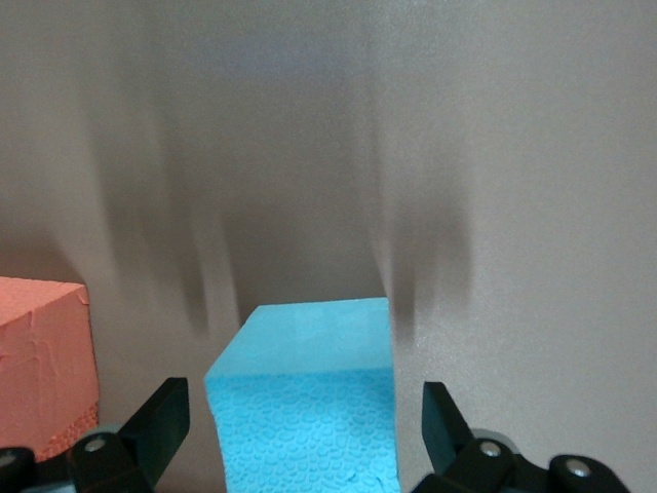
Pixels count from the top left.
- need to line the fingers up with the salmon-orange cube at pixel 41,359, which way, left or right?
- Left
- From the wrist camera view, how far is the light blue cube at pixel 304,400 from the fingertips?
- ~1.9 in
